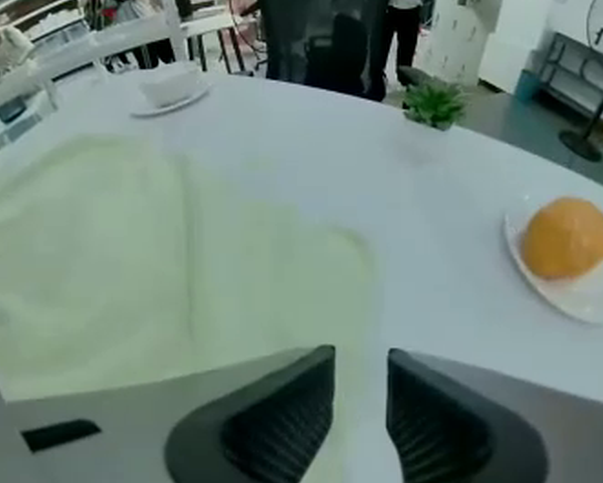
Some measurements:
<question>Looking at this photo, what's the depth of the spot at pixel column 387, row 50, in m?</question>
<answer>0.928 metres.</answer>
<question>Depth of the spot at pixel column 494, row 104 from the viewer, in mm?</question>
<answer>1873 millimetres.</answer>
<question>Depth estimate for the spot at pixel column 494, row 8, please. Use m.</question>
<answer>1.669 metres.</answer>
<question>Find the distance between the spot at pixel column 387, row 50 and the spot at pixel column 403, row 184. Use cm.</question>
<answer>101.4 centimetres.</answer>
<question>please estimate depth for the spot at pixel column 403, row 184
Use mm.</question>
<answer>259 millimetres.</answer>
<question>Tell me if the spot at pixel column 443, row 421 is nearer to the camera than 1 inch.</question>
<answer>No.</answer>
